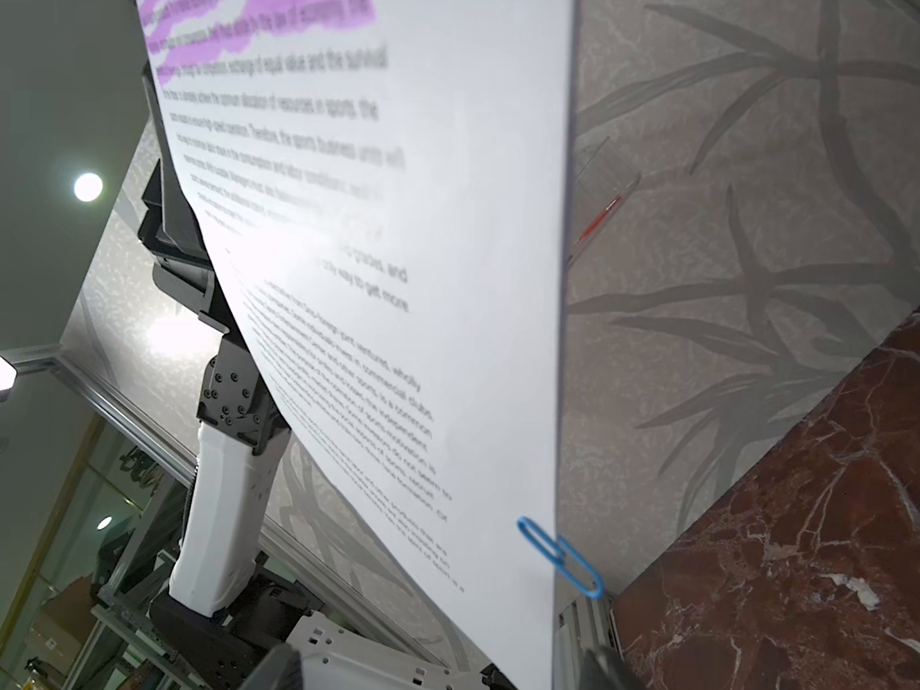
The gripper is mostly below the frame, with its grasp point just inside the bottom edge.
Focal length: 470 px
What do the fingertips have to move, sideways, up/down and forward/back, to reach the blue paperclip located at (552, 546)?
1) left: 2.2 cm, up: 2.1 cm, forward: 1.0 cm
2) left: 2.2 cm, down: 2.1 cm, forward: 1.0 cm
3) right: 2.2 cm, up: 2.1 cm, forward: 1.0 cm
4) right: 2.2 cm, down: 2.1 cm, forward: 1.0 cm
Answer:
3) right: 2.2 cm, up: 2.1 cm, forward: 1.0 cm
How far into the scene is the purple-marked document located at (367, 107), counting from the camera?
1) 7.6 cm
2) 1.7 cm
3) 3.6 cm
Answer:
1) 7.6 cm
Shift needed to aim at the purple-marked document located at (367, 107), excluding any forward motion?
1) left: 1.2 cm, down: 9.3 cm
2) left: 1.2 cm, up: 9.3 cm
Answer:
2) left: 1.2 cm, up: 9.3 cm
